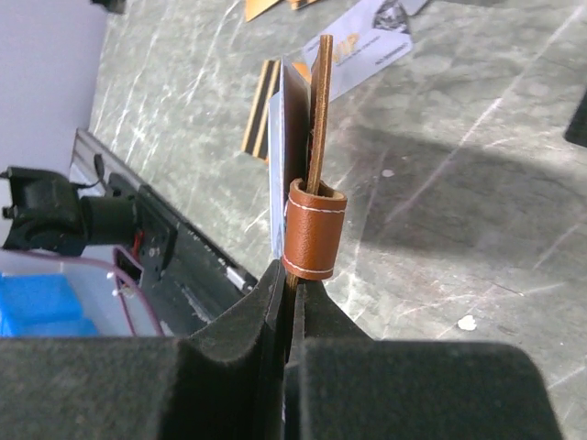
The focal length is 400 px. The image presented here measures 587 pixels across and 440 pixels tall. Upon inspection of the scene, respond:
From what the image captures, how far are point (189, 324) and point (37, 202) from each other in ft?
0.667

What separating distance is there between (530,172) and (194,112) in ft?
1.142

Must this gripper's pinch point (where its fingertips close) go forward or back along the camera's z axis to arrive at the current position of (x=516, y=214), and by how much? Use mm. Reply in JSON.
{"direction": "forward", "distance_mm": 59}

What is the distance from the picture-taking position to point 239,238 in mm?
384

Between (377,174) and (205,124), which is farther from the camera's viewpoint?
(205,124)

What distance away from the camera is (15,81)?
0.626 m

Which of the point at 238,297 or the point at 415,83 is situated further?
the point at 238,297

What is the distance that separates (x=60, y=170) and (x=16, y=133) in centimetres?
9.2

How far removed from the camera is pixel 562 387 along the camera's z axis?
0.632 ft

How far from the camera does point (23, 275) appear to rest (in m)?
0.702

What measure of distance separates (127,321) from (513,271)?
49.1 cm

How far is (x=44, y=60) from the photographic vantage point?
0.637m

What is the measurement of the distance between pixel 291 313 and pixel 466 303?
0.172 meters

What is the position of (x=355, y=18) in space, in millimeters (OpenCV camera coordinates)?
(45, -146, 285)

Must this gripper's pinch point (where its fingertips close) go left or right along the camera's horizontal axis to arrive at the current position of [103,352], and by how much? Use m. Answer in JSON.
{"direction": "left", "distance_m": 0.016}

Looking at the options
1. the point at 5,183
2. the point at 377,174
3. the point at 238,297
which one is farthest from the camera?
the point at 5,183

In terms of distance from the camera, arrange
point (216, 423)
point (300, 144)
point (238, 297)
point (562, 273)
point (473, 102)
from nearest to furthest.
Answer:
point (216, 423) → point (300, 144) → point (562, 273) → point (473, 102) → point (238, 297)

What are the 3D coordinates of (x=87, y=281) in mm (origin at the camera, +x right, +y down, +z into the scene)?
(-339, 102, 668)

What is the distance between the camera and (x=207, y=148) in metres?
0.425

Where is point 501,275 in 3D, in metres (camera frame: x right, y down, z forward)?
(0.115, 0.031, 0.214)

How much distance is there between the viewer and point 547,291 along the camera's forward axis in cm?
19.8

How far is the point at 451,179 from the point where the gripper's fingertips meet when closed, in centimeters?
13.5

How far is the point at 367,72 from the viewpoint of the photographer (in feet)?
0.914

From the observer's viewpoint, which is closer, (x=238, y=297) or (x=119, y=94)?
(x=238, y=297)

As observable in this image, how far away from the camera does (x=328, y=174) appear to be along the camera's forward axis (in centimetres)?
30.4

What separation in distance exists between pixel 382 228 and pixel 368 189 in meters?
0.030

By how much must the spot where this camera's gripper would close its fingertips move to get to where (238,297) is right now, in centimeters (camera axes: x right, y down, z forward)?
(-5.2, 5.6, 23.2)
